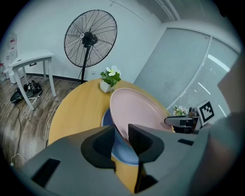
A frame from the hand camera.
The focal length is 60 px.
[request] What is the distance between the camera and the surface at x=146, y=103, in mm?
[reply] 216 millimetres.
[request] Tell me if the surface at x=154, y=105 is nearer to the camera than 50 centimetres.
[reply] Yes.
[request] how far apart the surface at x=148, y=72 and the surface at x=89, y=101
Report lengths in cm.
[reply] 139.9 centimetres.
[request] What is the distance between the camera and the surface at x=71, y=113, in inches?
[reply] 6.4 inches.
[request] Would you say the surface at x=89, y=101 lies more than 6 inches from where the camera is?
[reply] Yes.
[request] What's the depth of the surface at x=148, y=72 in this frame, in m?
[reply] 1.235 metres.
